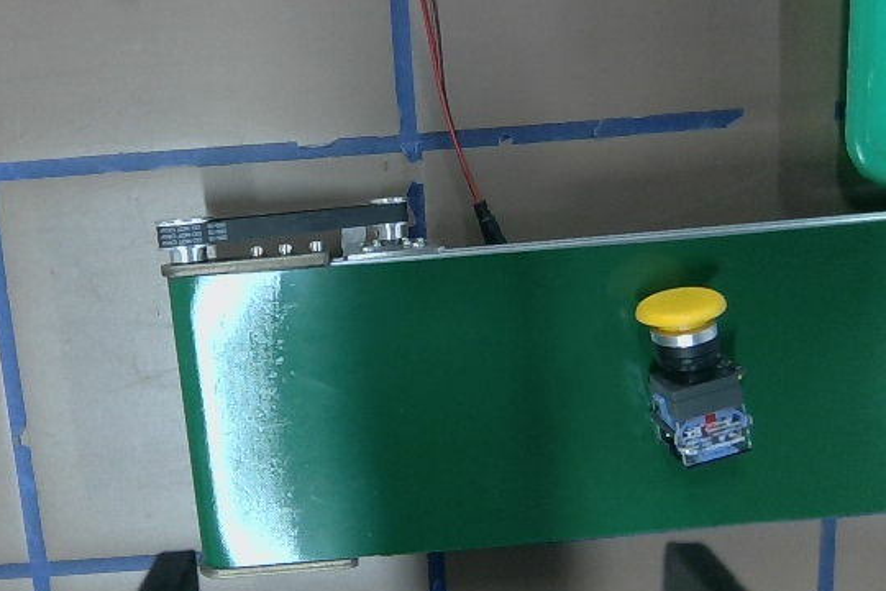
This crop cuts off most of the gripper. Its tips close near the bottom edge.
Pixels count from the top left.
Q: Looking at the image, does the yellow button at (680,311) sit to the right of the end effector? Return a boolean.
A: true
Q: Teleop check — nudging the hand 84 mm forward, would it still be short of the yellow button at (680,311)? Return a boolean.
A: true
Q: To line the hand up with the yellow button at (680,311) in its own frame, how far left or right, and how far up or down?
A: right: 130 mm / up: 26 mm
